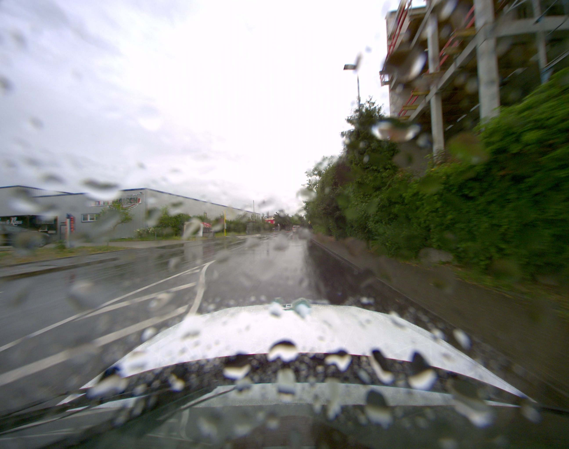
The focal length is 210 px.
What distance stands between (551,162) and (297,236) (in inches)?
1842

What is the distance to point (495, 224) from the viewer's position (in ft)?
14.9

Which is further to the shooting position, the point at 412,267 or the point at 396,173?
the point at 396,173

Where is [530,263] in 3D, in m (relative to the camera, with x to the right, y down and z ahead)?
(4.63, 0.76, 4.09)

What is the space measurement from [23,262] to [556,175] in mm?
15591

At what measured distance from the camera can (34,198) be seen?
28.5m

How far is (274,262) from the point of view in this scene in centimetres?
867

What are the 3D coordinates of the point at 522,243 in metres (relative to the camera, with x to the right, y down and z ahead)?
(4.43, 0.37, 4.02)

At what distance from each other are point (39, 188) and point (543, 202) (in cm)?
4928

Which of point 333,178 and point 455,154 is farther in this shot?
point 333,178

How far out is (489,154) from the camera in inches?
166

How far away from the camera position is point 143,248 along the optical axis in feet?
48.8

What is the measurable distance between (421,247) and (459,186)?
2487 mm

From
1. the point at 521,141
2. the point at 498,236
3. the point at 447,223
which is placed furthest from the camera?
the point at 447,223

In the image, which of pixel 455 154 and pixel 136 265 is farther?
pixel 136 265

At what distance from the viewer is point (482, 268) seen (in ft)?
16.9

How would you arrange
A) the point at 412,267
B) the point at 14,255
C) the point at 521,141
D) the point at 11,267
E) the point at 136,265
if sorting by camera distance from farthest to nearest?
the point at 136,265 > the point at 14,255 > the point at 11,267 > the point at 412,267 > the point at 521,141

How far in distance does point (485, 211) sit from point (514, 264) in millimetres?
1199

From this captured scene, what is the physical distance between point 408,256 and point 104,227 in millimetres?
32915

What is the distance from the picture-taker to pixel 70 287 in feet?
40.4

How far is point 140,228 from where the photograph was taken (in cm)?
2532

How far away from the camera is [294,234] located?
164ft

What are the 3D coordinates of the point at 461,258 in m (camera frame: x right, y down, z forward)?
(4.63, 0.92, 5.71)
